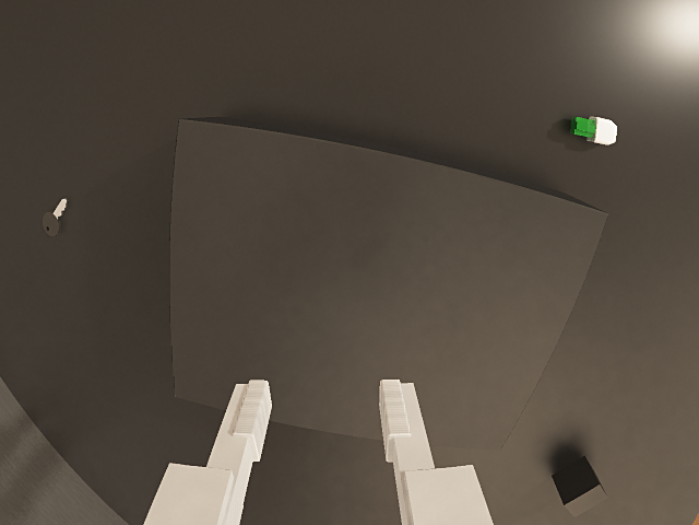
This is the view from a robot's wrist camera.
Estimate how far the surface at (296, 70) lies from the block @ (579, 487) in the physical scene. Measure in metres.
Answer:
0.446 m
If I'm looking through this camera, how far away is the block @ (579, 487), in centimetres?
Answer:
30.5 cm
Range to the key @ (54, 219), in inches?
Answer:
10.0 in
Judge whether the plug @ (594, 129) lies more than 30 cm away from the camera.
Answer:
no
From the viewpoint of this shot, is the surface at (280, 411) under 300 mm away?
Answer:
yes
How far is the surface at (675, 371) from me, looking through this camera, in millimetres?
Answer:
289 mm
